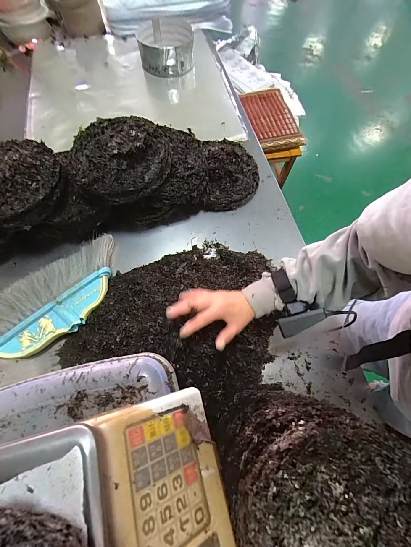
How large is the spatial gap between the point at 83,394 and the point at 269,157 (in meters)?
1.00

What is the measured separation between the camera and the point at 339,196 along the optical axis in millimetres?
1426

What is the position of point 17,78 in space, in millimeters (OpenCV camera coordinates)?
(-685, -713, 881)

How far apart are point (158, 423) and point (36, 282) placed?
0.43 meters

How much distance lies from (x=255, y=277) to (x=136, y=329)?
268 millimetres

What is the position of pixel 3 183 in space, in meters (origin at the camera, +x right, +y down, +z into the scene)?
(-0.396, -0.177, 0.475)

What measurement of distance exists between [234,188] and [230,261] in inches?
7.49

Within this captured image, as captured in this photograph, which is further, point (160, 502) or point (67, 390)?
point (67, 390)

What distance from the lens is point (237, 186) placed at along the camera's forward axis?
23.56 inches

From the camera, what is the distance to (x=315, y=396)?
460 mm

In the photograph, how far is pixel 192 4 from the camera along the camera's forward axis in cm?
105.5

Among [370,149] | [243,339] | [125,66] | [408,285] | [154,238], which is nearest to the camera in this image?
[408,285]

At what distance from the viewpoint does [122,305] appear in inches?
18.60

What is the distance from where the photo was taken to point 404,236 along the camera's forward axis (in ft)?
0.76

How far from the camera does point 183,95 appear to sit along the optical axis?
82.0 cm

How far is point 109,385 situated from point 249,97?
1.17 meters

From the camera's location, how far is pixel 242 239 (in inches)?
23.30

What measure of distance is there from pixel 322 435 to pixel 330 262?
208 mm

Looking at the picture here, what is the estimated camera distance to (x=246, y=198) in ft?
1.99

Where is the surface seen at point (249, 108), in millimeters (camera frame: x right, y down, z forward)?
(184, -685, 1002)

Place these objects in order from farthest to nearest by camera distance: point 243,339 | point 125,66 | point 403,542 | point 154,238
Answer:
point 125,66 > point 154,238 > point 243,339 > point 403,542

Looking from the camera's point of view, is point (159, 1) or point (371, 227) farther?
point (159, 1)

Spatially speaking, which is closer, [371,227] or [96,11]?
[371,227]
